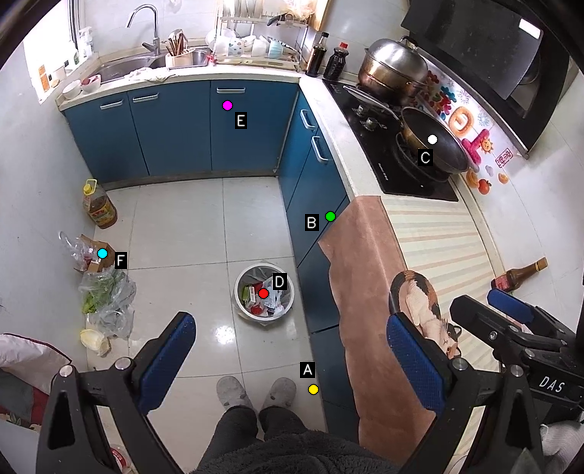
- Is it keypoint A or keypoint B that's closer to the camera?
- keypoint B
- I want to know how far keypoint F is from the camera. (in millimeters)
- 931 millimetres
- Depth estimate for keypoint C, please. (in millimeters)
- 726 millimetres
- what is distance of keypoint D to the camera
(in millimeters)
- 1019 millimetres
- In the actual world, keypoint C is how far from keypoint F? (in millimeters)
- 1616 millimetres
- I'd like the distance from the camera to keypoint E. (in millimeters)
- 971 millimetres
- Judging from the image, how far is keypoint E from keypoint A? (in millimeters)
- 1481 millimetres
